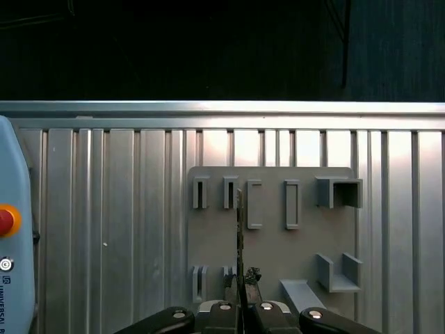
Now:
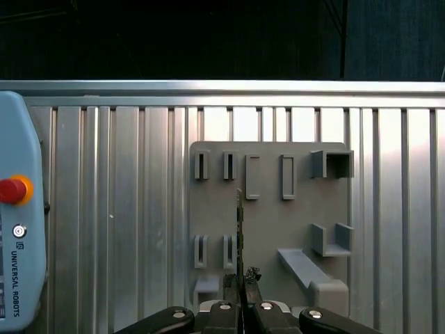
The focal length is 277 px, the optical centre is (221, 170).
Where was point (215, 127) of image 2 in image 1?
[215, 151]
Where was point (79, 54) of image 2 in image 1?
[77, 60]
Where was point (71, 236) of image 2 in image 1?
[62, 265]
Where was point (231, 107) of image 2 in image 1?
[232, 129]
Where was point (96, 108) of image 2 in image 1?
[89, 130]
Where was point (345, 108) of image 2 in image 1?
[352, 130]
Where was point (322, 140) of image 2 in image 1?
[328, 164]
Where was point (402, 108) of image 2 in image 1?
[412, 131]
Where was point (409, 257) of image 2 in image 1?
[420, 289]
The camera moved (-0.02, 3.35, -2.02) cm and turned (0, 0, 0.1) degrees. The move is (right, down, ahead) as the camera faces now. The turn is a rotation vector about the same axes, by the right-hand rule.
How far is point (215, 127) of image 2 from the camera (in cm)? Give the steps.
In image 1: (215, 151)
Lens distortion: small
Corrected for the turn = (215, 151) rotated by (0, 0, -0.1) degrees = (215, 151)
Parallax in y = 151 - 127 = 24 px
Pixels from centre = 151 - 170 = -19 px
Depth = (focal length × move down - pixels from centre × move ahead) / parallax = (277 × 3.35 - (-19) × (-2.02)) / 24 = (927.95 - 38.38) / 24 = 889.57 / 24 = 37.1 cm
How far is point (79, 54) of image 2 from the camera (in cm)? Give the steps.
In image 1: (77, 60)
Lens distortion: small
Corrected for the turn = (77, 60) rotated by (0, 0, -0.1) degrees = (77, 60)
Parallax in y = 60 - 54 = 6 px, too small to triangulate
Depth ≈ 117.7 cm
